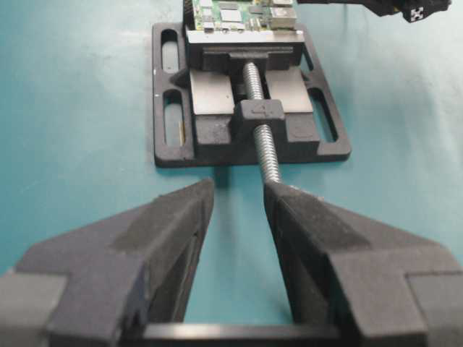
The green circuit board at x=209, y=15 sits 420 mm from the camera.
